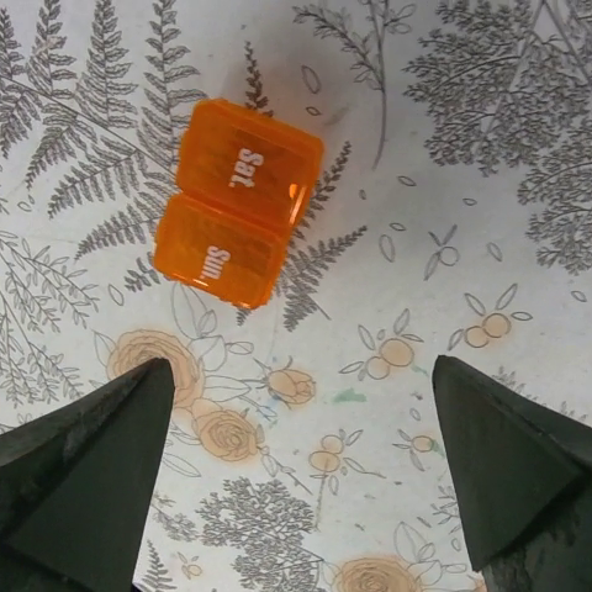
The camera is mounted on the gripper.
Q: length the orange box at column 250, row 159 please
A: Approximately 5.7 cm.
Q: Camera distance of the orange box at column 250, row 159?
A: It's about 15.4 cm away.
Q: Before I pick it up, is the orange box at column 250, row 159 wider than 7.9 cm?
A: nope
